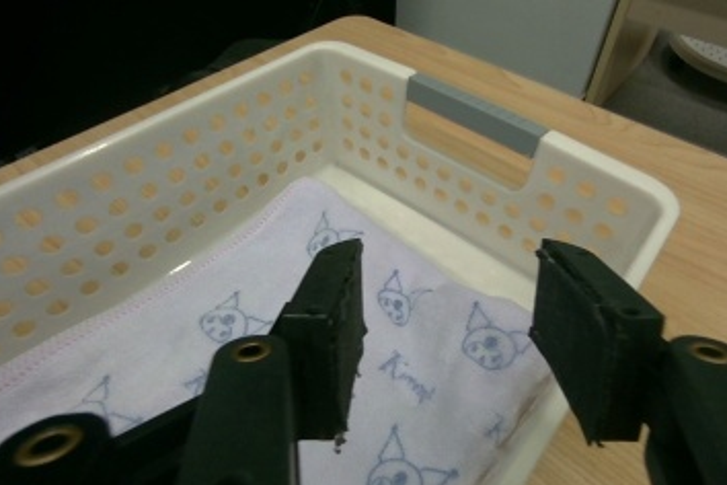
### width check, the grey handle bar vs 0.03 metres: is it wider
No.

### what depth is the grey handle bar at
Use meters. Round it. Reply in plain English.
Relative to the camera, the grey handle bar sits at a depth of 0.22 metres.

